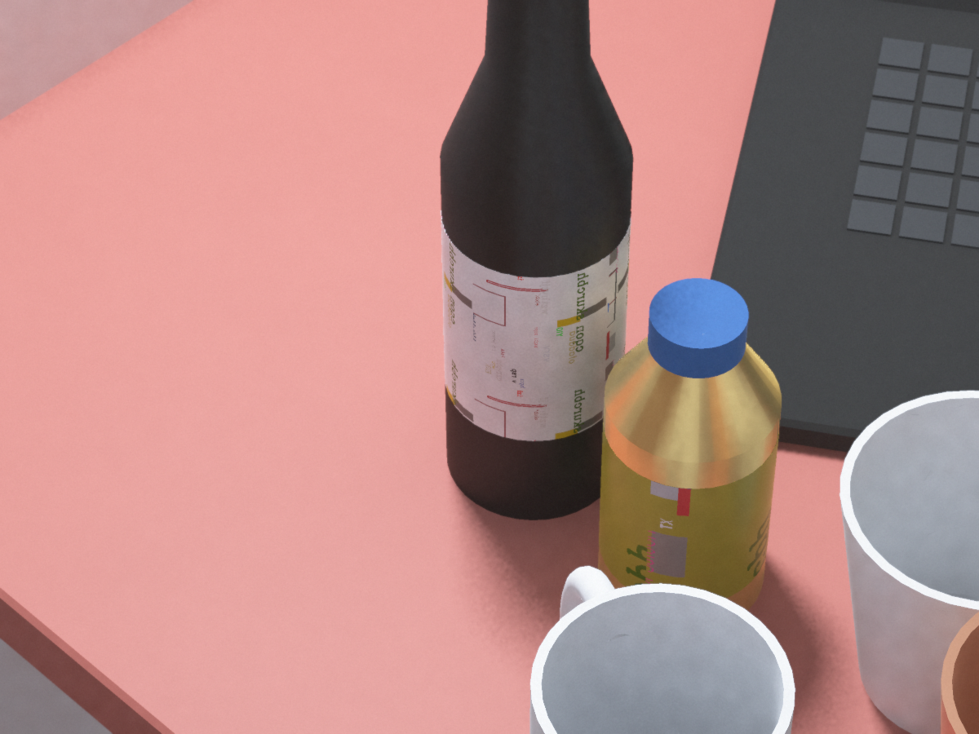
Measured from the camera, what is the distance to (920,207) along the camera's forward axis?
104.9 cm

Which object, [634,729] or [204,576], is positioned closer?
[634,729]

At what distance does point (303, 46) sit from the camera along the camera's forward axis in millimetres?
1132

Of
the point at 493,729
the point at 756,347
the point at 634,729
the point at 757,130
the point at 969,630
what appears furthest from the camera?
the point at 757,130

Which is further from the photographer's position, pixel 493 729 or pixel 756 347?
pixel 756 347

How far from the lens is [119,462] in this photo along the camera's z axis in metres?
0.98

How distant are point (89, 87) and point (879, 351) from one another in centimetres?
33.3

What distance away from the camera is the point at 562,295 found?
88.4cm

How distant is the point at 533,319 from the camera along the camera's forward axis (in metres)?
0.89

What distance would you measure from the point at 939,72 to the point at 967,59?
0.01m

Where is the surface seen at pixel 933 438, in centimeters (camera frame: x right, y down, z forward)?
(13.9, 2.2, 89.2)

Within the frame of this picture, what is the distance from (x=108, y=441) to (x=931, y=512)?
0.934 feet

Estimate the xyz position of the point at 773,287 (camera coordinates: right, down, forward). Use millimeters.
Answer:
(102, -29, 1020)

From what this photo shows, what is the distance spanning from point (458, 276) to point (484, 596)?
113 millimetres

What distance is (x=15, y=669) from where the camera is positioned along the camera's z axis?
51.33 inches

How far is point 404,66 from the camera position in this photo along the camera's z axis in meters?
1.12

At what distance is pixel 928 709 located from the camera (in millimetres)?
881

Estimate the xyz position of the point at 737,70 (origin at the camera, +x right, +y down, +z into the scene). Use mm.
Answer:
(98, -117, 1121)

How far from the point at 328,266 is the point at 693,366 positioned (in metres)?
0.23

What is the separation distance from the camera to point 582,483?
95.4cm

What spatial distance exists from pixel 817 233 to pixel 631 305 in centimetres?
7.4

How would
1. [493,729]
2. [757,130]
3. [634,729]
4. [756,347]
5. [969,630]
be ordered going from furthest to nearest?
[757,130] → [756,347] → [493,729] → [634,729] → [969,630]
